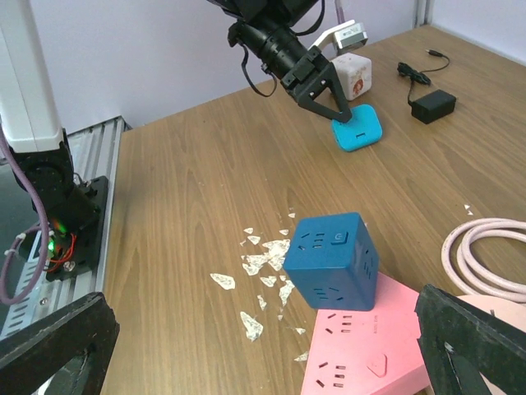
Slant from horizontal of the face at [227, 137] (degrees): 0
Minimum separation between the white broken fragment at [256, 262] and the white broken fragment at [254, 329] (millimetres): 44
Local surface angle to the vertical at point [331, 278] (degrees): 6
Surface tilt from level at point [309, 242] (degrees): 20
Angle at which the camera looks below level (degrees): 44
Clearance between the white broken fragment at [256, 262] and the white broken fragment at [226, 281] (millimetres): 18
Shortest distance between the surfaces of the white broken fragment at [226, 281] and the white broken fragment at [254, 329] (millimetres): 32
